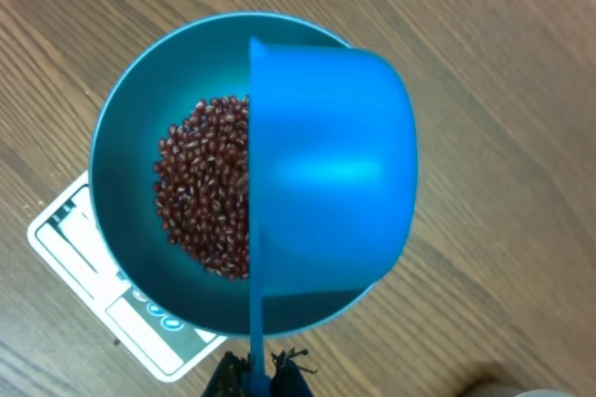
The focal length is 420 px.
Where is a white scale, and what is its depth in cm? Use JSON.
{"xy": [169, 345], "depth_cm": 29.6}
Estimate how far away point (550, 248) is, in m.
0.332
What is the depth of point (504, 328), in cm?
33.2
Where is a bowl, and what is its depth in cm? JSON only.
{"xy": [192, 68], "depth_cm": 23.2}
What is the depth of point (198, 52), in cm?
22.2
